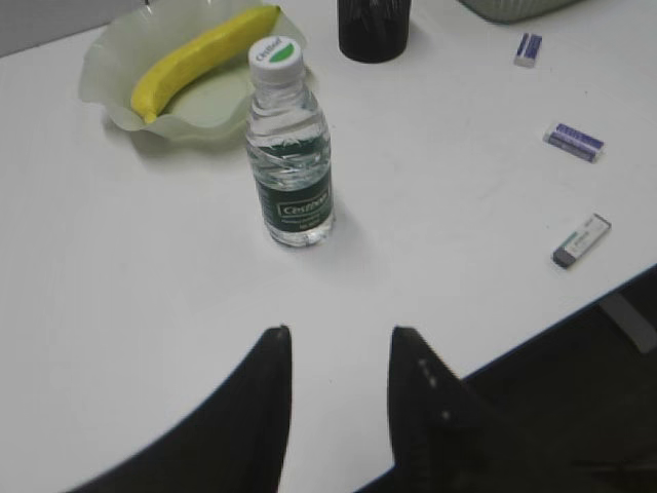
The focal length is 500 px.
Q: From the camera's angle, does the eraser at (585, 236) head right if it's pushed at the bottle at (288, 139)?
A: no
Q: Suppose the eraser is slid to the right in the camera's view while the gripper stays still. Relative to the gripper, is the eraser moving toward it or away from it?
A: away from it
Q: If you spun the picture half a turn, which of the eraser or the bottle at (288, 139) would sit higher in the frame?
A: the eraser
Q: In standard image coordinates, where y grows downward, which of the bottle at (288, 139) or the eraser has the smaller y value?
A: the bottle
